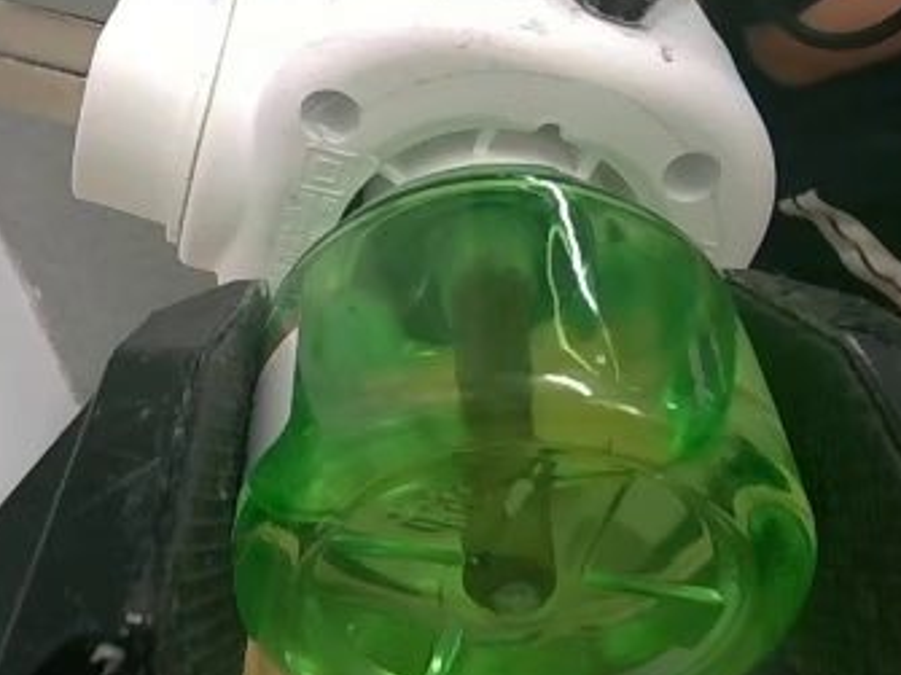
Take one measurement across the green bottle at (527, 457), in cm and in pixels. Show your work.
Actual size ≈ 3.8 cm
Opposite edges: (248, 468), (785, 448)
Size in the image = √((785 - 248)² + (468 - 448)²) = 537 px
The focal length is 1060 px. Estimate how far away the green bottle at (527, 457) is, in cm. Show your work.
Distance = focal length × actual size / size in the image = 1060 × 3.8 / 537 = 7.5 cm
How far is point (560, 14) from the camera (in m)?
0.101
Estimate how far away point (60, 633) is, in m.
0.059
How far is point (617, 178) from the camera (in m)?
0.106
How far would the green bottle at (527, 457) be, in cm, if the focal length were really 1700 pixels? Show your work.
Distance = focal length × actual size / size in the image = 1700 × 3.8 / 537 = 12.0 cm
